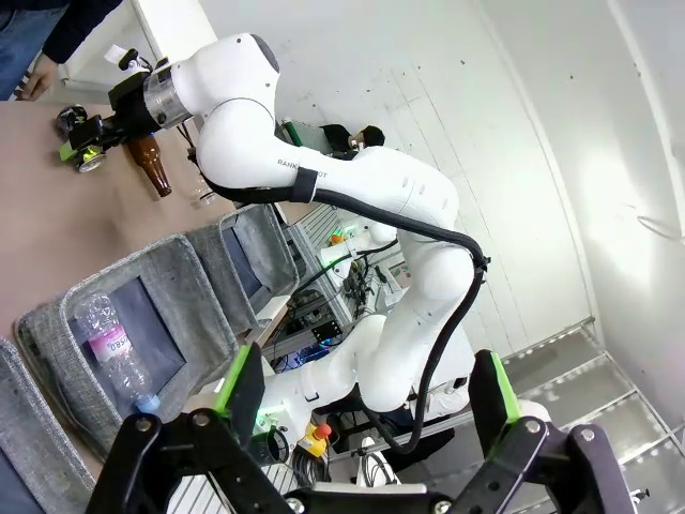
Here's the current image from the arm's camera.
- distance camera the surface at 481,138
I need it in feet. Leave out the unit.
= 10.9
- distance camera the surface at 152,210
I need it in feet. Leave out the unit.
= 2.2
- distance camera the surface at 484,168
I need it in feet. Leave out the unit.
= 11.2
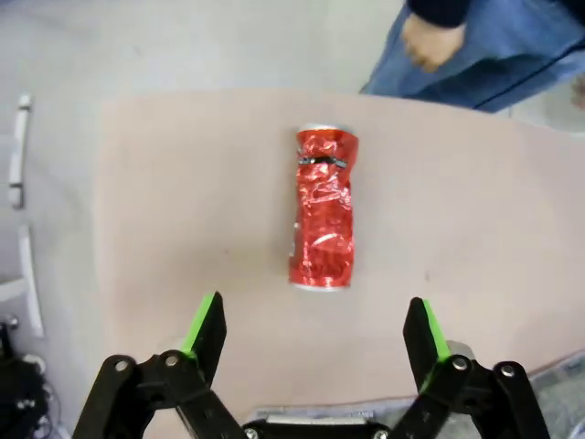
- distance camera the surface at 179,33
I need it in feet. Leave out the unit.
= 3.5
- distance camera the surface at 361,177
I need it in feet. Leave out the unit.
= 1.0
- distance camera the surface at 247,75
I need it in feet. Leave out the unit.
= 3.5
